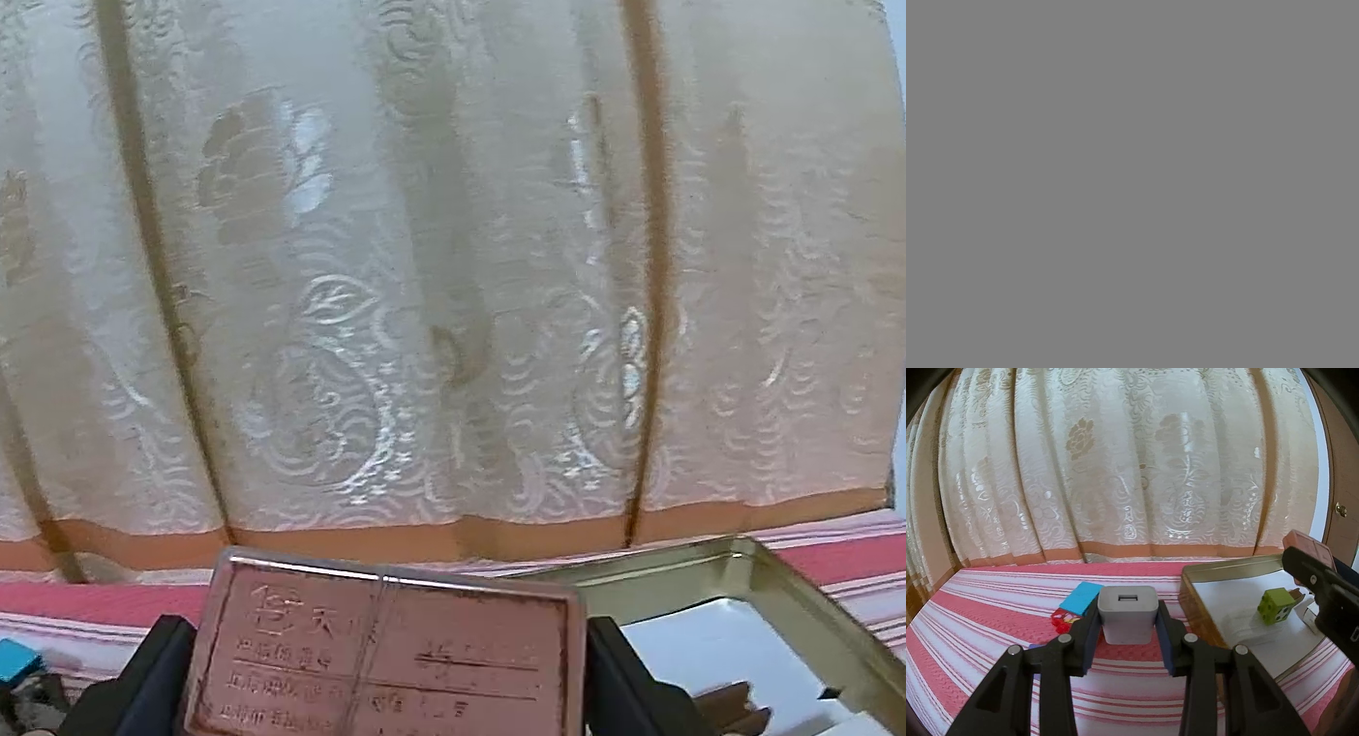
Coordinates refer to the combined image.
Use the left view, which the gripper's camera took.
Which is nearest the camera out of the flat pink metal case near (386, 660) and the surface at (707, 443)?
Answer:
The flat pink metal case near (386, 660)
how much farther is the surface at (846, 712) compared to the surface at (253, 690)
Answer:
11.3 centimetres
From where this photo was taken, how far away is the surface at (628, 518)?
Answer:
38.6 centimetres
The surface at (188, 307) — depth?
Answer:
34.3 centimetres
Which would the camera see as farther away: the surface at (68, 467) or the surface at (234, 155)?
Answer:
The surface at (68, 467)
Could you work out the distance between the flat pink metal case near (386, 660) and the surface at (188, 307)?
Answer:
30.4 centimetres
